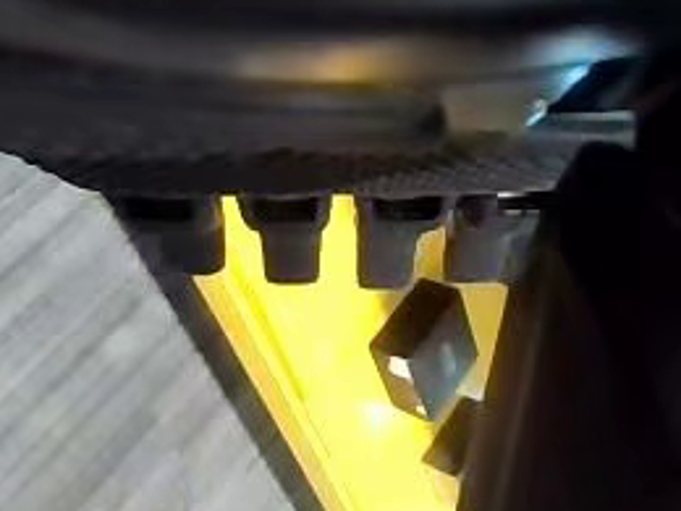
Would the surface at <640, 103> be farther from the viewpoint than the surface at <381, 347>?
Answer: no
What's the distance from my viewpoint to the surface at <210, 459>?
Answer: 42.5 inches
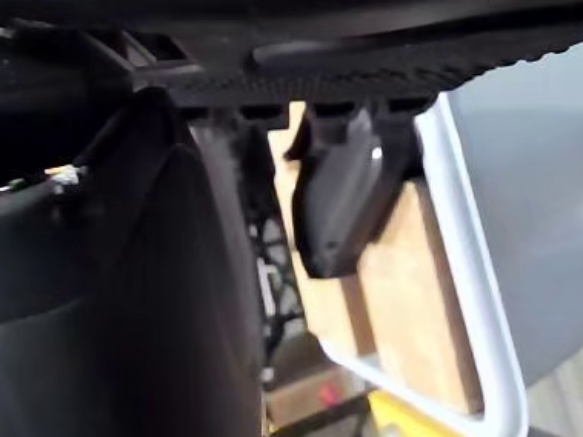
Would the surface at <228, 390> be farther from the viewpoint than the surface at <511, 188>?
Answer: no
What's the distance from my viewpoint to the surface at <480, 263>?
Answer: 16.5 inches
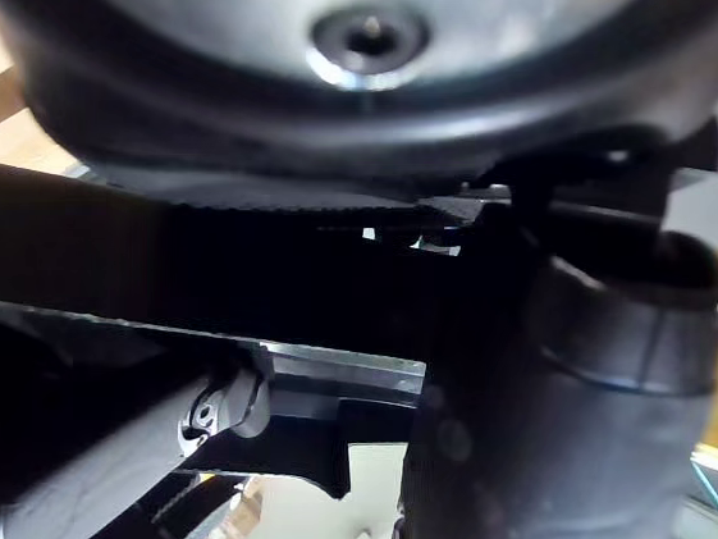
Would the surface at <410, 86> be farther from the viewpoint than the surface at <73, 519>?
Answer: no
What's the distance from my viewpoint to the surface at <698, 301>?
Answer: 1.9 inches
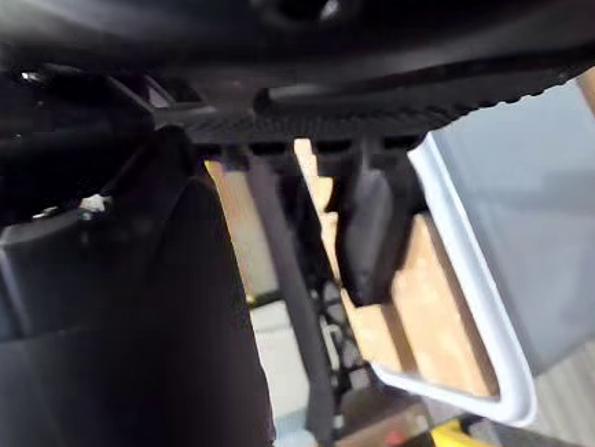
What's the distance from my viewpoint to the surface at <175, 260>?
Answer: 2.5 inches
